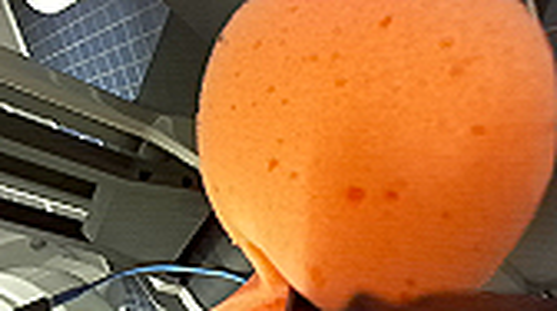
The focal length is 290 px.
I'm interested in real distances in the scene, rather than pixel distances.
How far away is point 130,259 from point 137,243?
2.7 centimetres

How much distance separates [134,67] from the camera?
778 mm

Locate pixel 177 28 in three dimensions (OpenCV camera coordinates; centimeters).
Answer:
(-13.2, -18.4, 40.8)

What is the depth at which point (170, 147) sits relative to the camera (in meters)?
0.232

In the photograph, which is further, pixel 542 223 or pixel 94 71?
pixel 94 71

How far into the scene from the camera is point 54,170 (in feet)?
0.881

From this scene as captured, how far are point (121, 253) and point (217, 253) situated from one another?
8.6cm

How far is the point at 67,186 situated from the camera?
0.891 feet

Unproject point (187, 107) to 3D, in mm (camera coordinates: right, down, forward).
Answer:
(-118, -72, 409)

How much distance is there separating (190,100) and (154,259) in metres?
0.217

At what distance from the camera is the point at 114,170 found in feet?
0.687

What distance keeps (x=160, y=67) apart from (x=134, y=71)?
405 millimetres

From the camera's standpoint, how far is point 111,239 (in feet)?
0.814

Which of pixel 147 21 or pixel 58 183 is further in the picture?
pixel 147 21

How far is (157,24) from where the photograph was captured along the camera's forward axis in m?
0.701

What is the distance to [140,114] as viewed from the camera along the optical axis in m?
0.241

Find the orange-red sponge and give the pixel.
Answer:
(372, 140)
